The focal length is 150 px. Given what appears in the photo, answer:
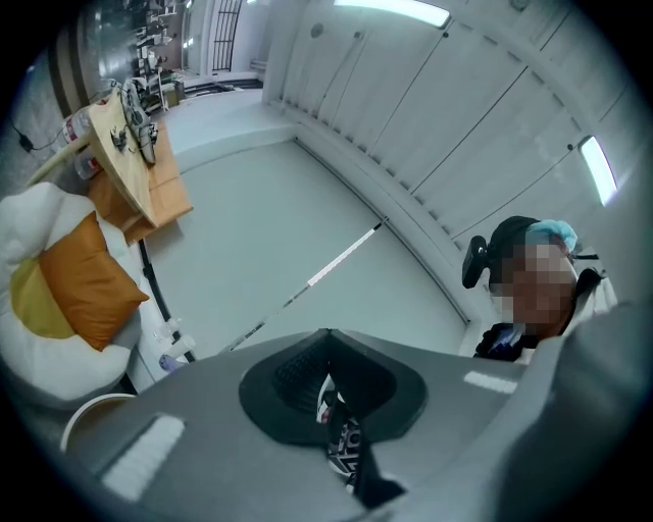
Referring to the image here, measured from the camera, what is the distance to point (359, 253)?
4.545 feet

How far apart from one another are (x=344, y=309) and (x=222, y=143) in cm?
206.5

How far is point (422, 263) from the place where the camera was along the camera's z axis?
1.635 meters

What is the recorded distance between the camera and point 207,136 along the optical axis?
113.9cm

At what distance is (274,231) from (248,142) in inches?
51.45

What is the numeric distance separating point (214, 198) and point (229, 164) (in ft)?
1.721

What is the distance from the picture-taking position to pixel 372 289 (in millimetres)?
1271

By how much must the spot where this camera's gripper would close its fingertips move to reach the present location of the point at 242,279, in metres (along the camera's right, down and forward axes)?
(-0.606, 0.097, 0.856)

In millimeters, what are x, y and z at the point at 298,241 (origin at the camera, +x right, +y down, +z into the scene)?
(-255, -138, 1233)

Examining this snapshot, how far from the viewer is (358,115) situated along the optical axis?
1419 mm

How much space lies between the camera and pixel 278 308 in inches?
38.18

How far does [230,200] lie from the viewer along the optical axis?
46.49 inches

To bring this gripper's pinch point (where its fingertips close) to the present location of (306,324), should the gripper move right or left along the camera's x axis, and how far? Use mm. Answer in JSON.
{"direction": "left", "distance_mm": 164}

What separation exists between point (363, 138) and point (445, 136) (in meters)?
0.933

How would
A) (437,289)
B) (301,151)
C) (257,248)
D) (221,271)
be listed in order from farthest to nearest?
(301,151) > (437,289) > (257,248) > (221,271)

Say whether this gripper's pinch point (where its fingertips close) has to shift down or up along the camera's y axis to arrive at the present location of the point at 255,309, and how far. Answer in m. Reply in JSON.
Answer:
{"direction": "down", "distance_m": 0.283}

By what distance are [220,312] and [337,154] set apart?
1995 millimetres

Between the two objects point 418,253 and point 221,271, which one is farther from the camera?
point 418,253

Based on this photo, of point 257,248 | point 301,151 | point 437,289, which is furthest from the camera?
point 301,151

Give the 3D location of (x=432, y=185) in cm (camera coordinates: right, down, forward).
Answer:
(109.5, -78.2, 138.0)

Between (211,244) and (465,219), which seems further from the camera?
(465,219)

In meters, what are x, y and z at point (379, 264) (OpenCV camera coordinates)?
(0.463, 0.062, 1.406)

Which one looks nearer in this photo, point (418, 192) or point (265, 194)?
point (265, 194)

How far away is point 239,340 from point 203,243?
749 mm

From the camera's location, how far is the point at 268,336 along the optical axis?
0.875 m

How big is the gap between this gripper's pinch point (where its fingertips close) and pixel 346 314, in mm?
1065

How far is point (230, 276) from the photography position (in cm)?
94.5
